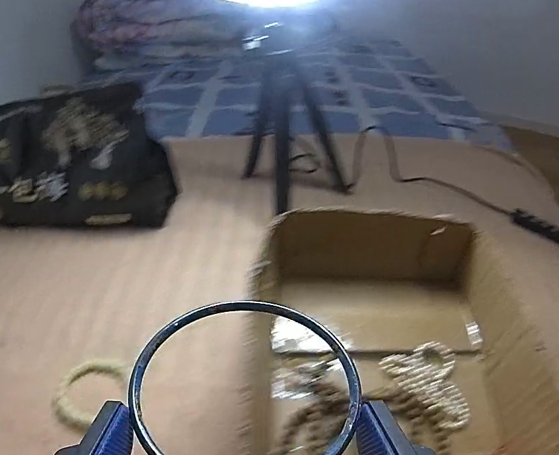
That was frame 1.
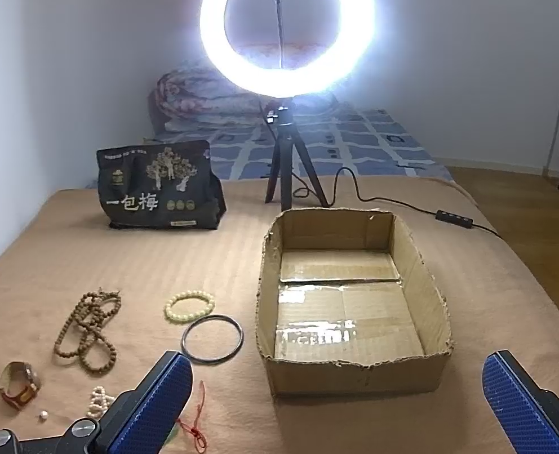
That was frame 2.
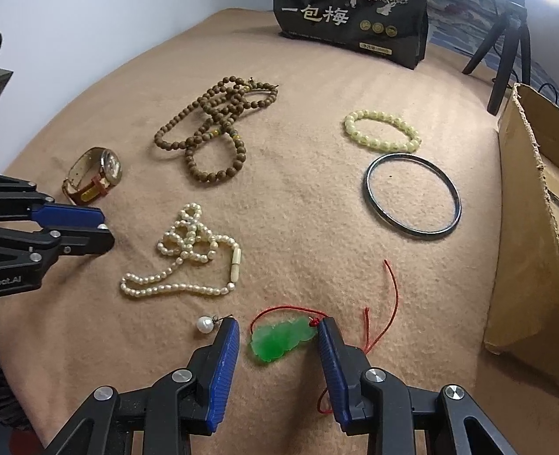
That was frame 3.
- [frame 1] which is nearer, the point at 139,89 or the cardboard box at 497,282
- The cardboard box at 497,282.
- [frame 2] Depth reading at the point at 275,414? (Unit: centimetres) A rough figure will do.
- Approx. 28 cm.
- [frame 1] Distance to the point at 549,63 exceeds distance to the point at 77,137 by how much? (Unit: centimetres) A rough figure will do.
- Approx. 106 cm.
